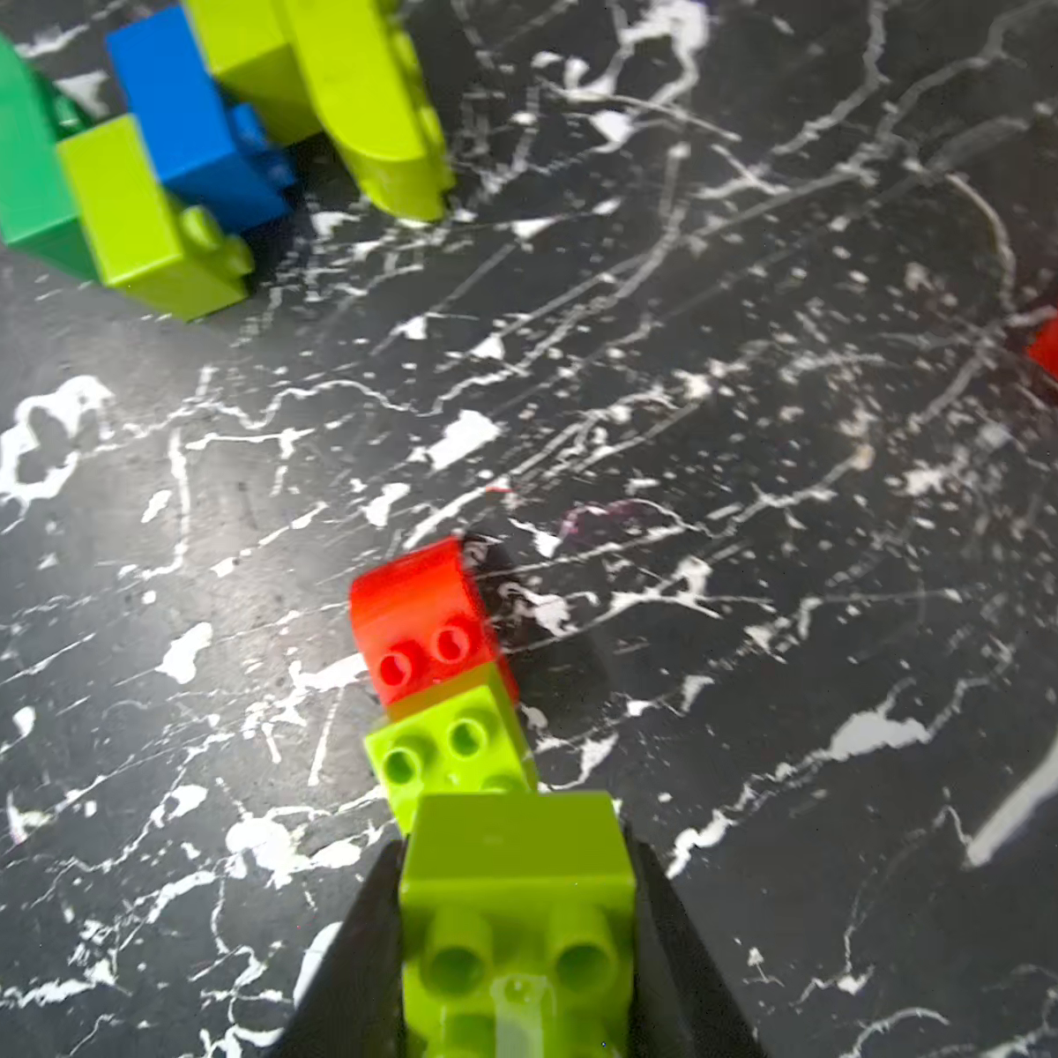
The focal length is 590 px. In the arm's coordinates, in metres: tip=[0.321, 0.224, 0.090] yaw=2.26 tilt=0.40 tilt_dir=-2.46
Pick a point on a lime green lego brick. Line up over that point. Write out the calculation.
Lime green lego brick: at (519, 879)
Where the gripper would land: (528, 876)
Error right in the image ≈ -0.002 m
Error up in the image ≈ 0.010 m
Image right, in the arm's axes = (cos(yaw), sin(yaw)) = (cos(2.26), sin(2.26)) = (-0.636, 0.772)
Image up, in the arm's axes = (-sin(yaw), cos(yaw)) = (-0.772, -0.636)
Move = error right * image right + error up * image up = -0.002 * (-0.636, 0.772) + 0.010 * (-0.772, -0.636) = (-0.006, -0.008) m
Goal = tip + move = (0.321, 0.224) + (-0.006, -0.008) = (0.315, 0.216) m
Length of the move = sqrt((-0.006)^2 + (-0.008)^2) = 0.010 m
Lined up already (within 0.02 m)? 0.010 < 0.02, so yes
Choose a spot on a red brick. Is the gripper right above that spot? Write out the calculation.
Red brick: at (425, 623)
Where the gripper would land: (528, 876)
Error right in the image ≈ -0.027 m
Error up in the image ≈ 0.026 m
Image right, in the arm's axes = (cos(yaw), sin(yaw)) = (cos(2.26), sin(2.26)) = (-0.636, 0.772)
Image up, in the arm's axes = (-sin(yaw), cos(yaw)) = (-0.772, -0.636)
Move = error right * image right + error up * image up = -0.027 * (-0.636, 0.772) + 0.026 * (-0.772, -0.636) = (-0.003, -0.037) m
Goal = tip + move = (0.321, 0.224) + (-0.003, -0.037) = (0.318, 0.187) m
Length of the move = sqrt((-0.003)^2 + (-0.037)^2) = 0.037 m
Lined up (within 0.02 m)? 0.037 >= 0.02, so no
